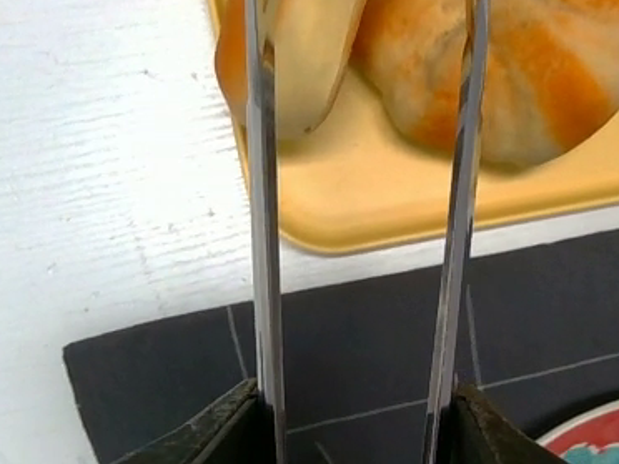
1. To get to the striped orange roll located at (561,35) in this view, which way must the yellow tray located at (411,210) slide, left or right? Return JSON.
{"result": "right"}
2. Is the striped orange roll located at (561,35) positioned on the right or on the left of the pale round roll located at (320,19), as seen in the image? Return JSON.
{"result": "right"}
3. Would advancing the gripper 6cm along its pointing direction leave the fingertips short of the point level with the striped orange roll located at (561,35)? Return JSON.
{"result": true}
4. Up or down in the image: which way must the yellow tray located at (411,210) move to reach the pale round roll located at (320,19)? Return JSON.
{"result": "up"}
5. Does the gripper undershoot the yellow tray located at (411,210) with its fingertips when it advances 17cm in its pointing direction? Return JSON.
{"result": false}
